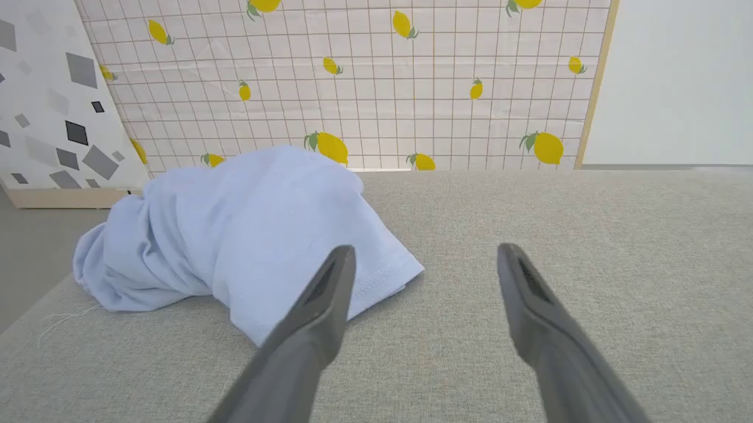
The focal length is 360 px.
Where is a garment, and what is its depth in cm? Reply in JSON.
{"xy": [235, 229], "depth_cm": 25.8}
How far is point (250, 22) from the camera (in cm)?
83.5
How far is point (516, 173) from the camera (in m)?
0.47
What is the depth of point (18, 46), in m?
0.87
